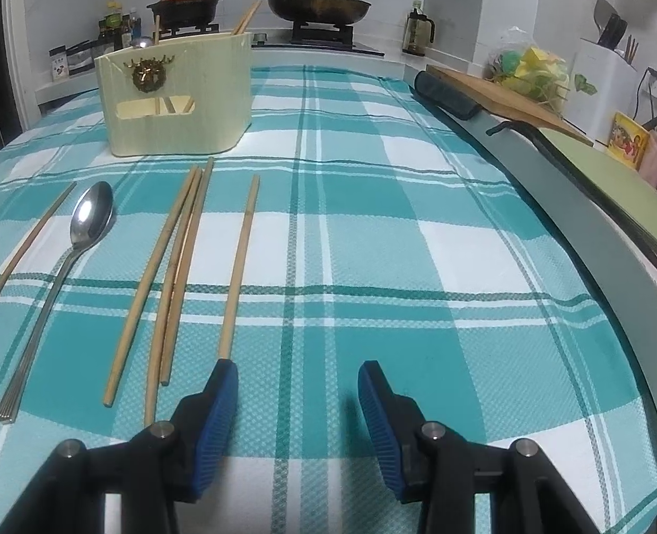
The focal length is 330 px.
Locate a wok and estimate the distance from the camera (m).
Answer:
[317,7], 0.692 m

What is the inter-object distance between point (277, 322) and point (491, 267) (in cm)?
16.1

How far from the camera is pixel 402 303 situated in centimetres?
18.8

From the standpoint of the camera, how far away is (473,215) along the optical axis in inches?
10.72

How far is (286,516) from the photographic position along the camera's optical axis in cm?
9.9

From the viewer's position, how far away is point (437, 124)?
0.47 metres

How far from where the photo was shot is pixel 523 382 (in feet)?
0.50

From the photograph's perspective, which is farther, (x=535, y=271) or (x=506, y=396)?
(x=535, y=271)

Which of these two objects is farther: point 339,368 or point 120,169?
point 120,169

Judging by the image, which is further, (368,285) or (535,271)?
(535,271)

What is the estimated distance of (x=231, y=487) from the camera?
10.5 centimetres

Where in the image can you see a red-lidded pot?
(185, 6)

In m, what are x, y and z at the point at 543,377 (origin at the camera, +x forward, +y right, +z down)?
(0.155, 0.130, 0.063)

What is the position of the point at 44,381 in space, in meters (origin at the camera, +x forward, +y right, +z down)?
(0.116, -0.150, 0.060)

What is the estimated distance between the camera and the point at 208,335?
158 mm

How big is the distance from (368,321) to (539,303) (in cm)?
13.3

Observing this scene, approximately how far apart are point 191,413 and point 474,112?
476mm

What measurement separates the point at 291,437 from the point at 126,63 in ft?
1.15

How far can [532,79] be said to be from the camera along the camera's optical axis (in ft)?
1.88
